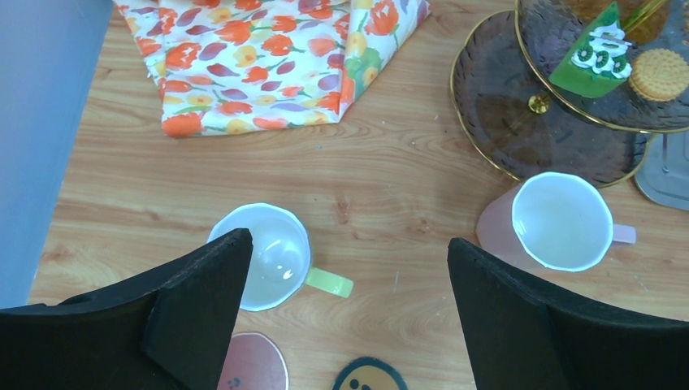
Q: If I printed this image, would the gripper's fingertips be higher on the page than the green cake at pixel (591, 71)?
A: No.
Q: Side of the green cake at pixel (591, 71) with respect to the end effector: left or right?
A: Right.
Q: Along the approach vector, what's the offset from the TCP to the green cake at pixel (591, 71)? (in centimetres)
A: 18.4 cm.
